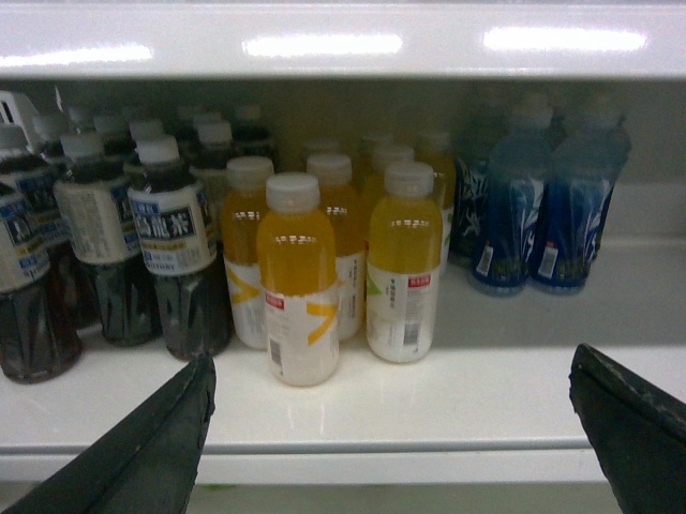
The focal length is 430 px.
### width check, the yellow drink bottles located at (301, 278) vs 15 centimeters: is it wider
No.

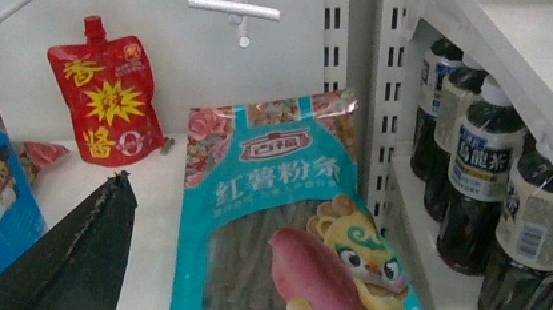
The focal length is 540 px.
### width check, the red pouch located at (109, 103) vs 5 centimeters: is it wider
Yes.

